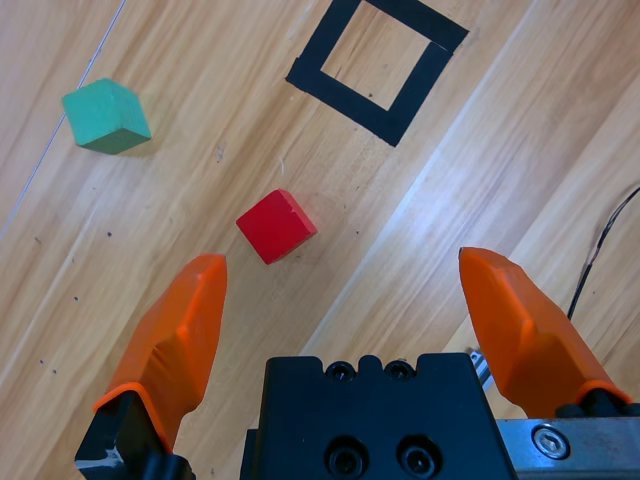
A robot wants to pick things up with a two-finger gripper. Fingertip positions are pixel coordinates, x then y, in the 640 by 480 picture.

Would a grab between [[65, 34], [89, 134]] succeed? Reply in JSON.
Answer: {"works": false, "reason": "finger_hits_object"}

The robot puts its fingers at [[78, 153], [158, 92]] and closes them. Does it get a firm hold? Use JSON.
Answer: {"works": true}

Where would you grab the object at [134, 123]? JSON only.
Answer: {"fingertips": [[105, 72], [130, 172]]}

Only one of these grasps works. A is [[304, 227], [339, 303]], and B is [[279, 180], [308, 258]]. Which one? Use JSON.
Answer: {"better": "B", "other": "finger_hits_object"}

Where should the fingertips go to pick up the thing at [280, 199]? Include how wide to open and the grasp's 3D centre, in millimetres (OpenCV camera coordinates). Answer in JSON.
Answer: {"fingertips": [[250, 250], [313, 202]], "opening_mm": 63, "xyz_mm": [-29, -13, 310]}

